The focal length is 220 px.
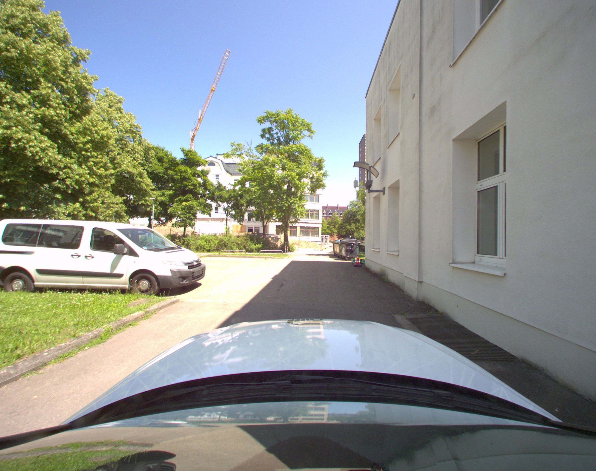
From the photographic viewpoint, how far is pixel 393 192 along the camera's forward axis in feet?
25.7

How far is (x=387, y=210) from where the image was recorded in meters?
7.87

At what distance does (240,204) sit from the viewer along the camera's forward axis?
72.9 feet

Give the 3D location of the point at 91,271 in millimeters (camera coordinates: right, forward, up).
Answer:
(-5147, 5460, -889)

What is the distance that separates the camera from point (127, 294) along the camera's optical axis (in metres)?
5.02

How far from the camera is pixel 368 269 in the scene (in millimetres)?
10440

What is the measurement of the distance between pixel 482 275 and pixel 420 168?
292cm

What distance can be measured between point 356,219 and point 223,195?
165 feet

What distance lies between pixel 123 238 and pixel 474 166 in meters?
7.88

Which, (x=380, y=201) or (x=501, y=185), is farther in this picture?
(x=380, y=201)

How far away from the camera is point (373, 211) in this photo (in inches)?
389

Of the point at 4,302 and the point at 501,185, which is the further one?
the point at 4,302

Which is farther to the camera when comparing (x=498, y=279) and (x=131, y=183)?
(x=131, y=183)

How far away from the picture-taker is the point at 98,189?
1355cm

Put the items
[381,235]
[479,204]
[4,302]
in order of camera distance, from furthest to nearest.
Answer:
[381,235], [4,302], [479,204]

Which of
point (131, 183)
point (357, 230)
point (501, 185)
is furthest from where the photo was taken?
point (357, 230)

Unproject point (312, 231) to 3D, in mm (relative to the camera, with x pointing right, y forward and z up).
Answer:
(2453, 54418, 757)

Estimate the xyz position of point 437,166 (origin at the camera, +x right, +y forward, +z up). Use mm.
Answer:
(2785, 4594, 1369)

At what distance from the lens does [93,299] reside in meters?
4.62

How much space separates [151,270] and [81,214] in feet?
32.4

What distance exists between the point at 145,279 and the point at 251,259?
912cm

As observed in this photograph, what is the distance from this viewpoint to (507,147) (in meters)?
2.90

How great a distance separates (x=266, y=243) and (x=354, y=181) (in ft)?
45.9
